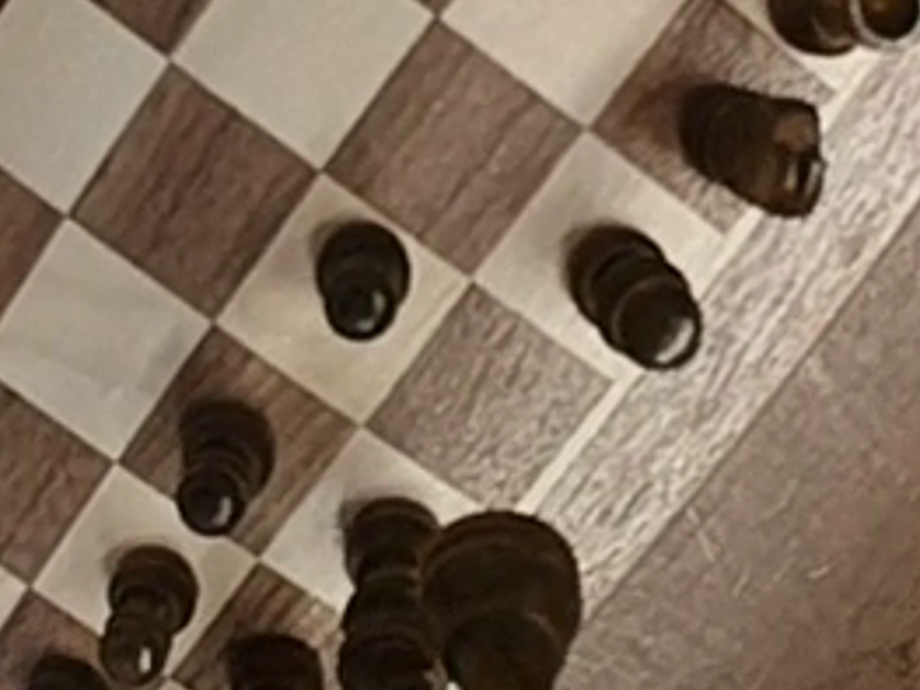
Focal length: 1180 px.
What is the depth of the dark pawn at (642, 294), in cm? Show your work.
Actual size: about 1.4 cm
Endpoints: (599, 332), (673, 268)
Size in pixels = sqrt((673 - 599)^2 + (332 - 268)^2) = 98 px
Depth = focal length * actual size / size in pixels = 1180 * 1.4 / 98 = 16.9 cm
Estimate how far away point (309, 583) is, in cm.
19.4
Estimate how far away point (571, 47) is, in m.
0.19
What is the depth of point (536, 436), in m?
0.20
